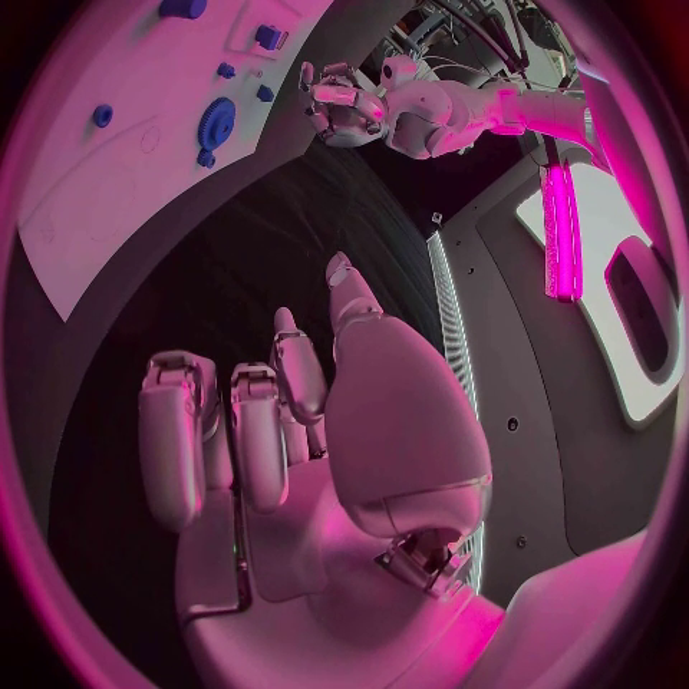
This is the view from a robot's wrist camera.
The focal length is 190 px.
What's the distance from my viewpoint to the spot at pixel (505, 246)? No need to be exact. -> Its depth is about 139 centimeters.
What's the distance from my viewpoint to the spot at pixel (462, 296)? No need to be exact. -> Its depth is about 169 centimeters.
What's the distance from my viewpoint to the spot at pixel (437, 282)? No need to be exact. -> Its depth is about 210 centimeters.
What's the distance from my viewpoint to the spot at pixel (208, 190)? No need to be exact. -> Its depth is about 26 centimeters.
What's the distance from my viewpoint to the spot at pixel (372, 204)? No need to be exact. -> Its depth is about 163 centimeters.
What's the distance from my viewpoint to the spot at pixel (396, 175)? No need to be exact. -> Its depth is about 217 centimeters.
